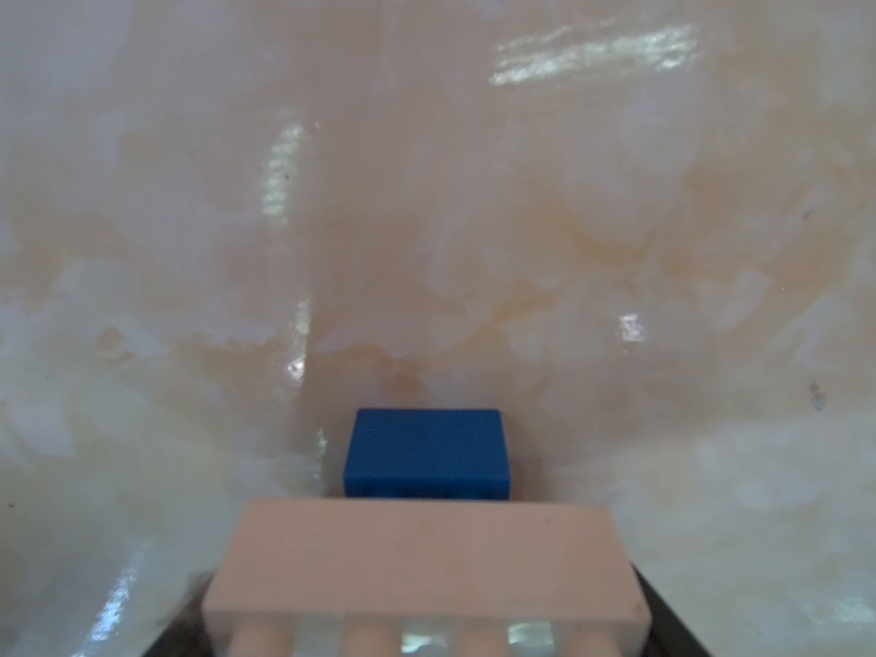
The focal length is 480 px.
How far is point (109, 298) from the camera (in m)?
0.10
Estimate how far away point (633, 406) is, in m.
0.11
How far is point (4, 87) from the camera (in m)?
0.08
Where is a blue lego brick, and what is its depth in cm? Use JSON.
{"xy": [417, 451], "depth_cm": 9.4}
